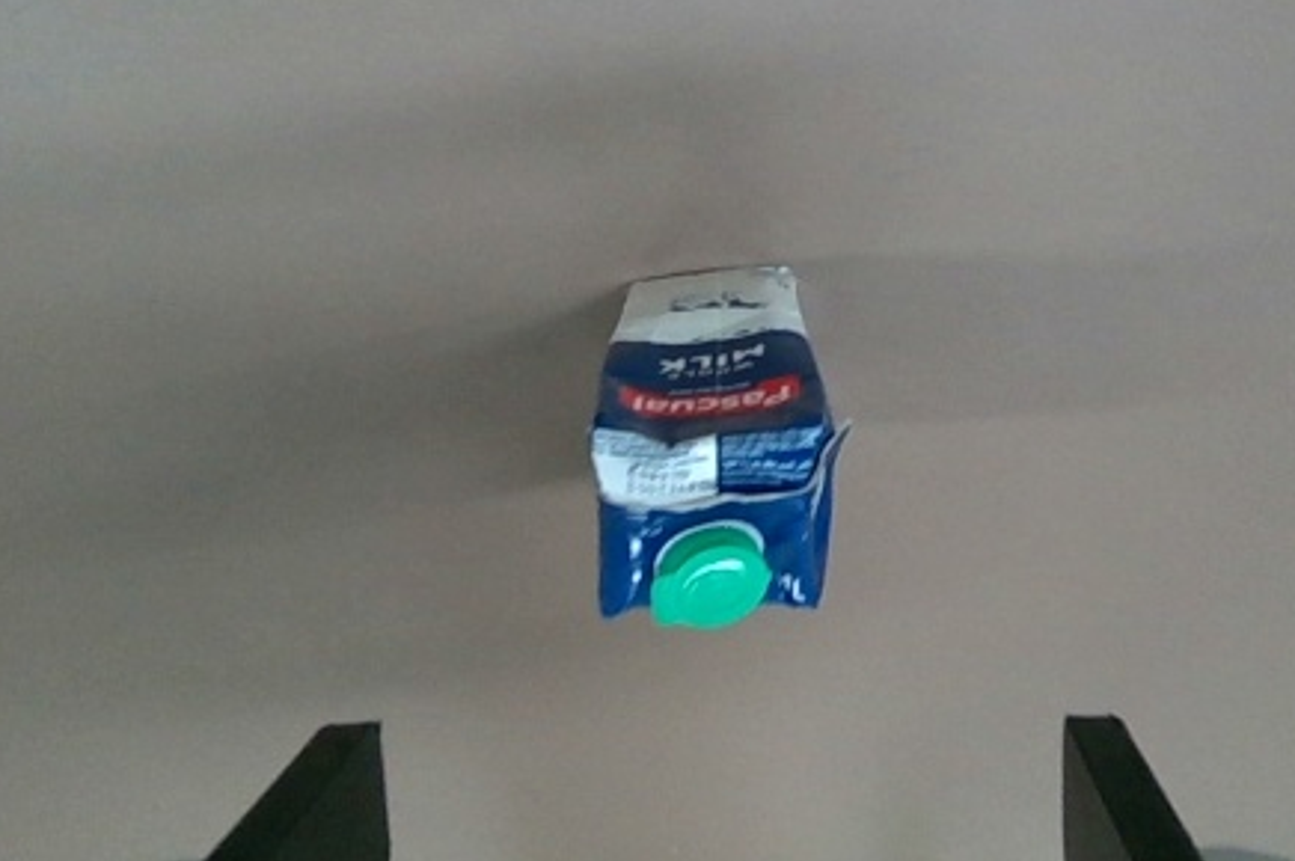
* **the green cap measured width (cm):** 3
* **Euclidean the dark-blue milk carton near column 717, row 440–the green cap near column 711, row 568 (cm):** 4
